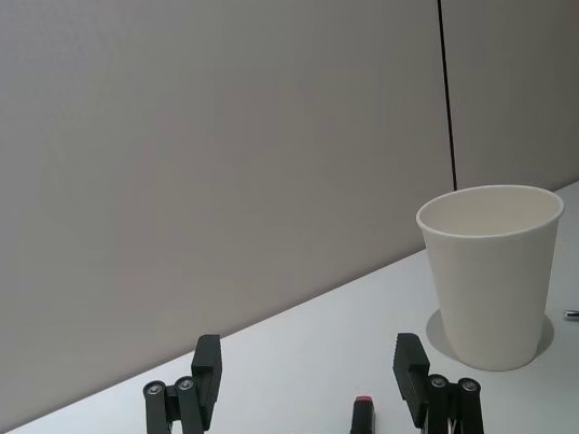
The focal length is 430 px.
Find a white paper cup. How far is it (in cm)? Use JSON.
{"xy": [490, 257], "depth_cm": 25.1}
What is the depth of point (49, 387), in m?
0.37
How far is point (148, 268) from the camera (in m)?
0.38
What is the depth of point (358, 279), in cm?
46.6
